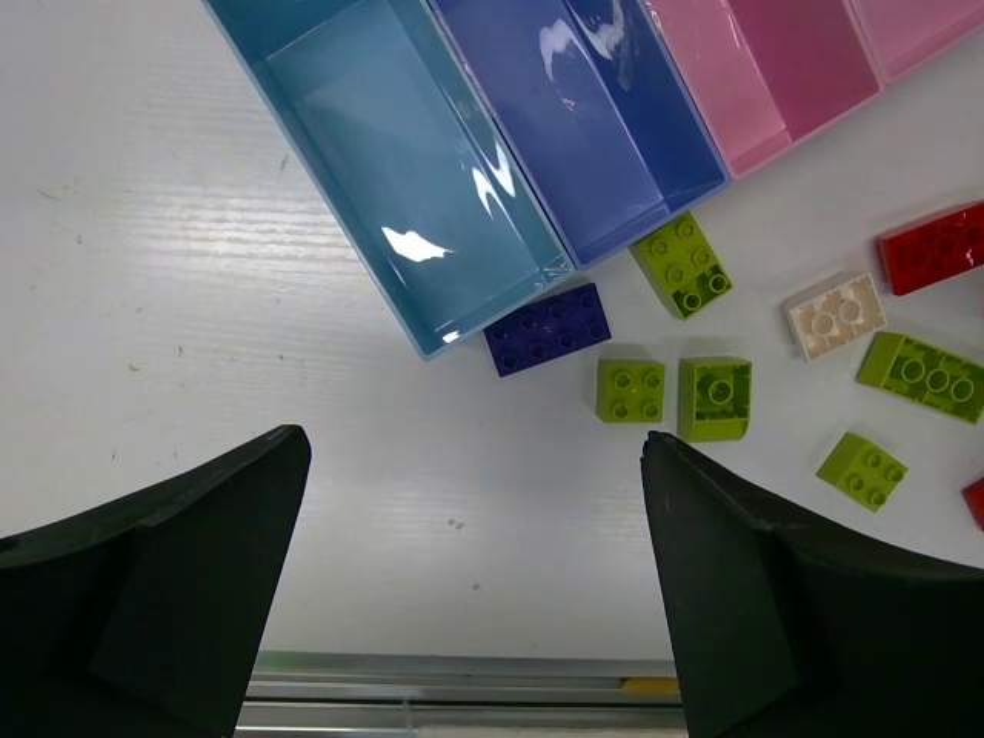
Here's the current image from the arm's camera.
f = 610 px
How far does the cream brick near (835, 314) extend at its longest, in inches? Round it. 2 in
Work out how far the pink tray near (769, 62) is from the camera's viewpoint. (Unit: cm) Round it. 30 cm
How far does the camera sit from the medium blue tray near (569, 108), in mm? 304 mm
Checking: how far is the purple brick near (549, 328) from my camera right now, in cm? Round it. 32 cm
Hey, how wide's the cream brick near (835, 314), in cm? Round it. 3 cm
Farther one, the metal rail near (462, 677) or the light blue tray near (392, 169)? The metal rail
